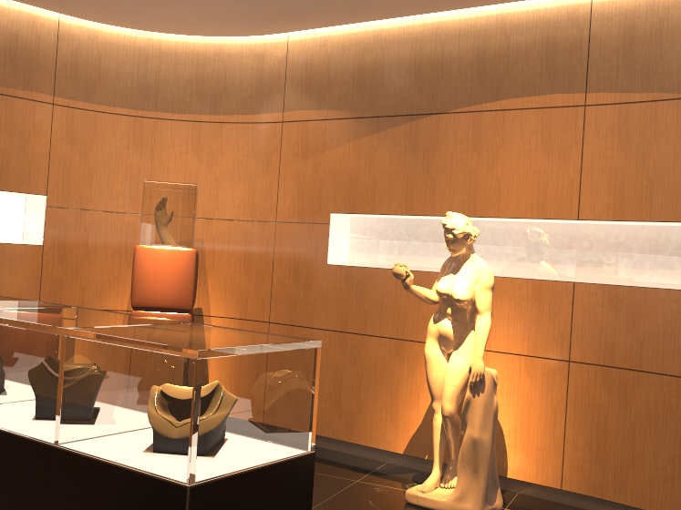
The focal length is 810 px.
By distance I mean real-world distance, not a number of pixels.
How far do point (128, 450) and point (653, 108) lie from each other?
3.98 meters

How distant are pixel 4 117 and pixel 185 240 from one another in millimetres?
1723

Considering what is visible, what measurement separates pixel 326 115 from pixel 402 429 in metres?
2.50

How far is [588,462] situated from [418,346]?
4.55ft

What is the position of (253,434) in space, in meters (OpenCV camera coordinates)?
(-0.26, 0.54, 2.44)

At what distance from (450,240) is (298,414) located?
8.42 feet

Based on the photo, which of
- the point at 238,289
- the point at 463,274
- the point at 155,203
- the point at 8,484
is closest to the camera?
the point at 8,484

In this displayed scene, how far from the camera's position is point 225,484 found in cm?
234

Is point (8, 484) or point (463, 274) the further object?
point (463, 274)

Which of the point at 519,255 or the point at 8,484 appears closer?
the point at 8,484

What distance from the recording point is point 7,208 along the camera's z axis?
20.5 ft

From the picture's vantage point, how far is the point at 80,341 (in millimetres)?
2493

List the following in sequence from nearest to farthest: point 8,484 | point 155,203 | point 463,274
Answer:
point 8,484 → point 463,274 → point 155,203

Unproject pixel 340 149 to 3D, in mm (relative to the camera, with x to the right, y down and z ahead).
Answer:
(-1, -827, 6344)

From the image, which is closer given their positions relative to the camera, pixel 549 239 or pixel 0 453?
pixel 0 453

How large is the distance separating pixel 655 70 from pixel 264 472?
381cm

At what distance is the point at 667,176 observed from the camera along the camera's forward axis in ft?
16.3

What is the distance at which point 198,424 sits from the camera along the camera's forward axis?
223 centimetres

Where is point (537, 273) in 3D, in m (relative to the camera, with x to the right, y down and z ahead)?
(1.31, 0.12, 5.44)

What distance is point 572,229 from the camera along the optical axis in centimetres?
532

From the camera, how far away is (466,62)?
19.0 feet

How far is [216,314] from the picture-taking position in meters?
6.87

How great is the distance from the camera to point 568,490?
17.3 ft
